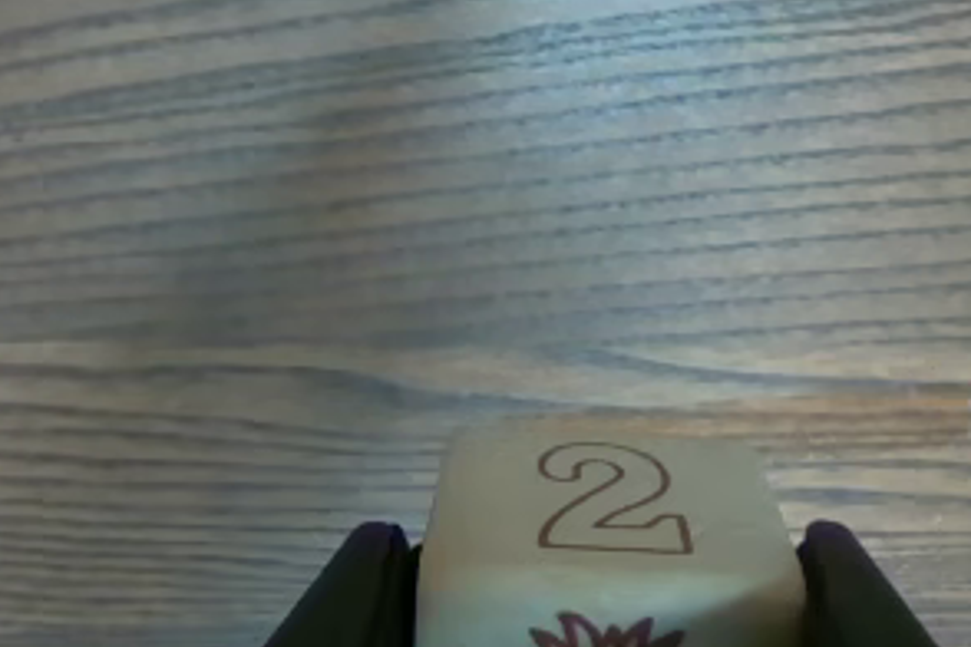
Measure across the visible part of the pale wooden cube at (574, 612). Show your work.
True size: about 2.9 cm
Edges: (417, 612), (800, 612)
Size in the image = 800 - 417 = 383 px
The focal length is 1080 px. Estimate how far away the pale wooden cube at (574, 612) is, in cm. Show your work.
Distance from the camera = focal length * true size / size in the image = 1080 * 2.9 / 383 = 8.2 cm
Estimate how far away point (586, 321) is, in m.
0.27
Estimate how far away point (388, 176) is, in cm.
26.1
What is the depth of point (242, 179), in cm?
25.7
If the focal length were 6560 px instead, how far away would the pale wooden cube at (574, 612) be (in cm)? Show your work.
Distance from the camera = focal length * true size / size in the image = 6560 * 2.9 / 383 = 49.7 cm
